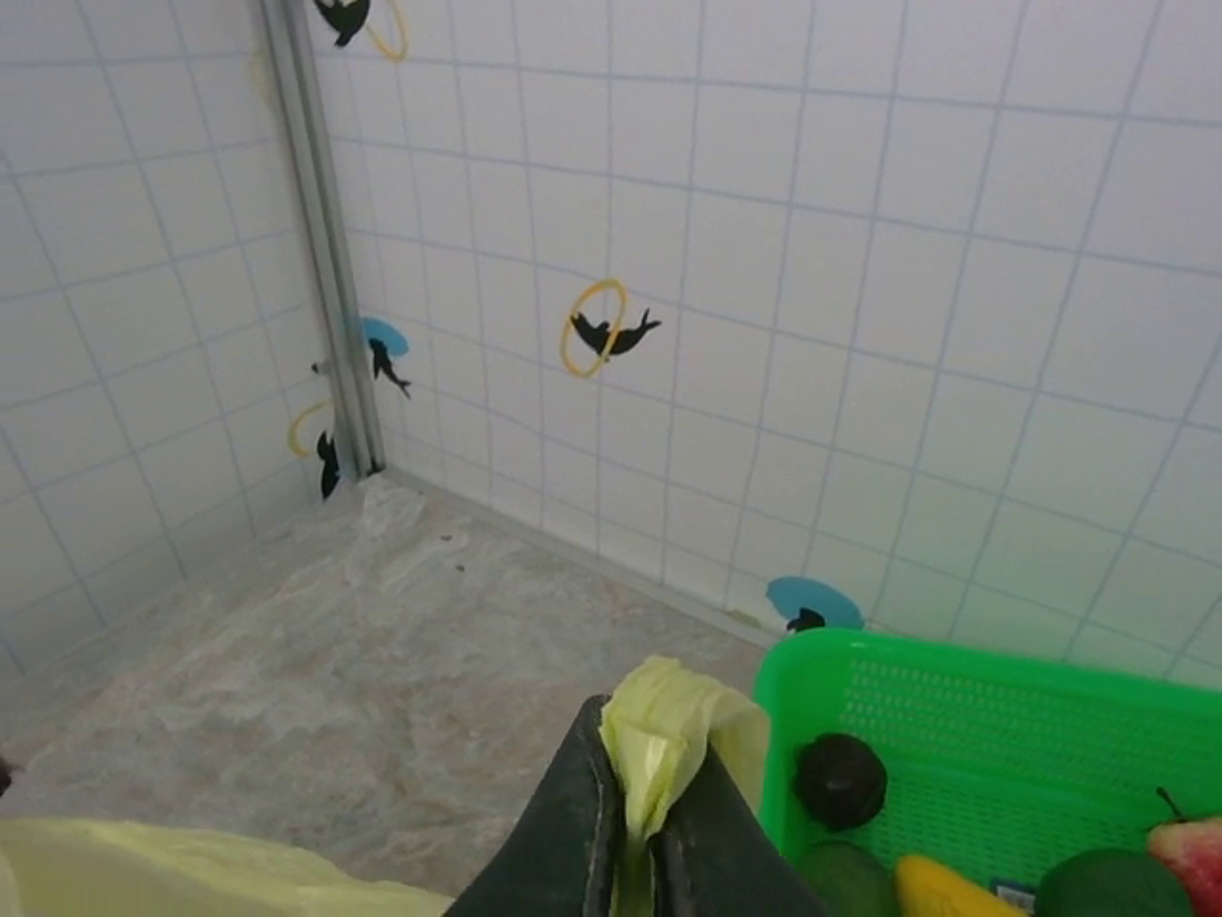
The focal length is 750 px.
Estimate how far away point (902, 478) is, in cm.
56.7
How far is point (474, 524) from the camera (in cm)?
81.5
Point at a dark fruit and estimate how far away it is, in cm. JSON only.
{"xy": [842, 774], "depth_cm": 49.0}
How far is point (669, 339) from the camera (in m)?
0.628
